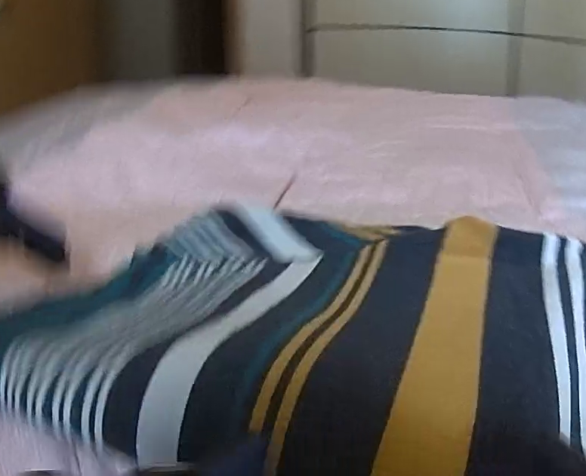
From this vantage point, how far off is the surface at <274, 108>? 44.8 in
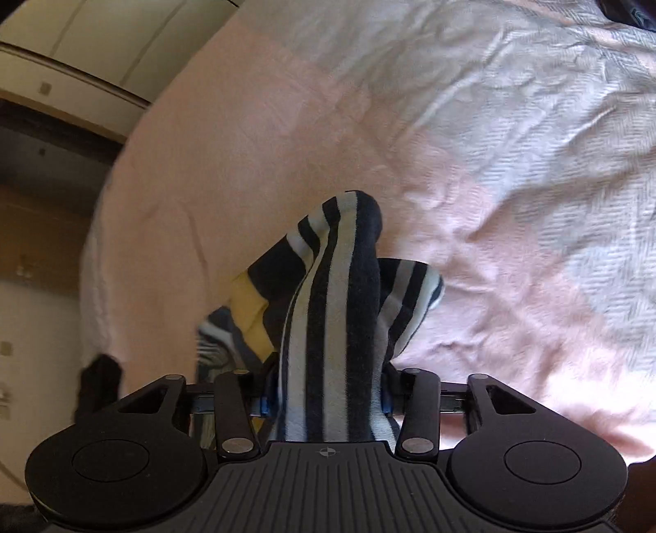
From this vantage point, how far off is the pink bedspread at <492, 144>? 7.8 in
